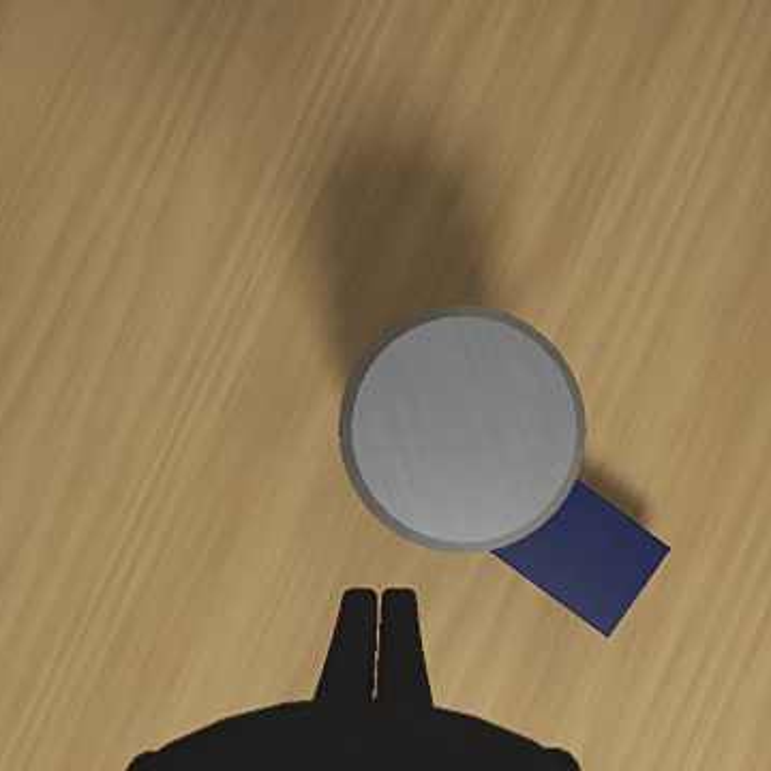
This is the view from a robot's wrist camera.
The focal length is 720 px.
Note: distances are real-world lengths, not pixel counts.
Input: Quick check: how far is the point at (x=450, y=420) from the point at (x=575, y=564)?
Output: Approx. 0.12 m
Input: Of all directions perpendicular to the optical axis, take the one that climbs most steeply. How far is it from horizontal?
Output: Approx. 2 degrees
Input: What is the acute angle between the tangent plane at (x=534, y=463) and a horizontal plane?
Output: Approx. 0 degrees
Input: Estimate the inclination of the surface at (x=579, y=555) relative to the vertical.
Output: Approx. 90 degrees
